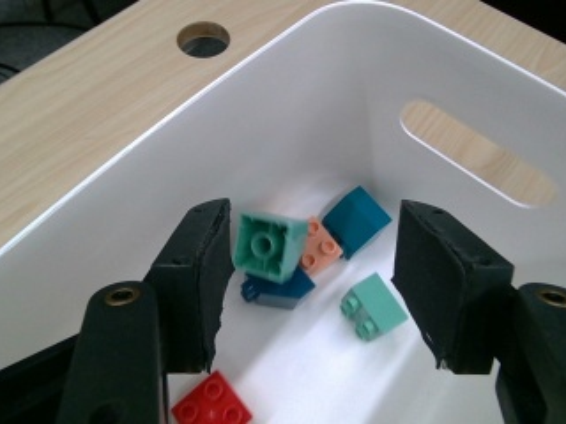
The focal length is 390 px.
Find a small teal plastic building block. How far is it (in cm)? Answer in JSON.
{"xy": [370, 306], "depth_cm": 21.9}
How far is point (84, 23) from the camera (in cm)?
124.8
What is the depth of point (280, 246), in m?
0.202
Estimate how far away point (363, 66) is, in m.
0.195
